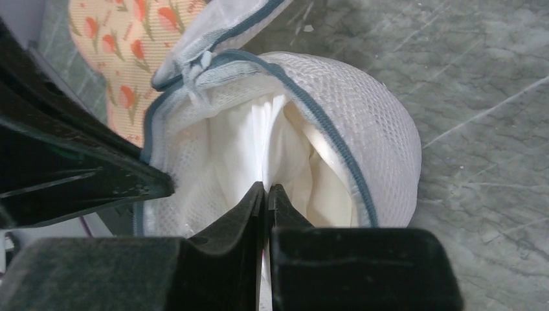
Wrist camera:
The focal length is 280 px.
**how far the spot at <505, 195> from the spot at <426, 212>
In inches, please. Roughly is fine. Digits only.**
2

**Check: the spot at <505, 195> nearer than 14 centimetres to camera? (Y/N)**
N.

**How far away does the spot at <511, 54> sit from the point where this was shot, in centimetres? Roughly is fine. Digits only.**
18

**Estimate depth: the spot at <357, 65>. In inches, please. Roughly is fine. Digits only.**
9

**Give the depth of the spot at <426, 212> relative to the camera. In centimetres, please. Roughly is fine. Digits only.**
21

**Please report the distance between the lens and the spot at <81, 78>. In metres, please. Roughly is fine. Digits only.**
0.45

